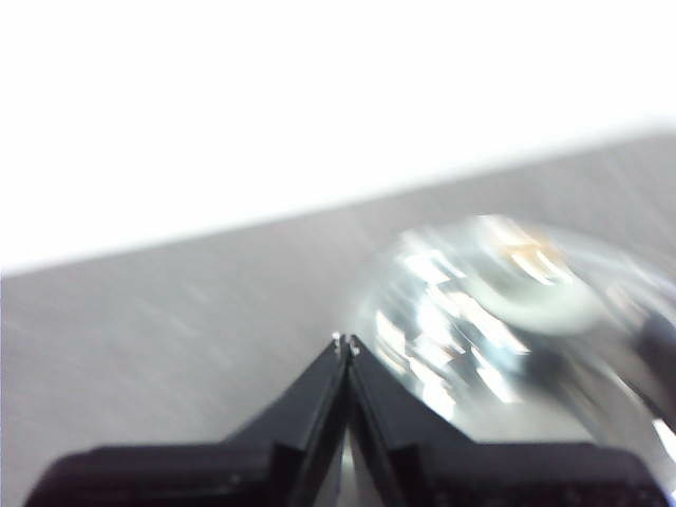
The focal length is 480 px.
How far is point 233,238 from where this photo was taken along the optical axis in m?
0.755

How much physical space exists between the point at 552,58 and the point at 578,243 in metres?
0.436

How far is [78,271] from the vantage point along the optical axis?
2.373 ft

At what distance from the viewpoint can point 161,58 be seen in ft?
2.296

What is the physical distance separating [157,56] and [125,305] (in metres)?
0.360

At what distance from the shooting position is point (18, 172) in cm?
70.7

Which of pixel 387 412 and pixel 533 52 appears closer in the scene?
pixel 387 412

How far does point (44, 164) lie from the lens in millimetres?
713

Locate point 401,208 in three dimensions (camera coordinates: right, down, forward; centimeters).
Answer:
(8.9, -7.3, 76.2)

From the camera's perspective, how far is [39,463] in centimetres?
43.7

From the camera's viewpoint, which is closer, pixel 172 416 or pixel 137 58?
pixel 172 416

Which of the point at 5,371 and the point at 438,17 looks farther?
the point at 438,17

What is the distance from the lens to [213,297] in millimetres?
625

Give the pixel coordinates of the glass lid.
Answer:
[507, 306]

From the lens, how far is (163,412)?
1.545 feet

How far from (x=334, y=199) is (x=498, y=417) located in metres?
0.506

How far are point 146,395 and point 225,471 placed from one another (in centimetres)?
49.4

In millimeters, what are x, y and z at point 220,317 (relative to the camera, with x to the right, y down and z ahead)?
(-154, 78, 589)
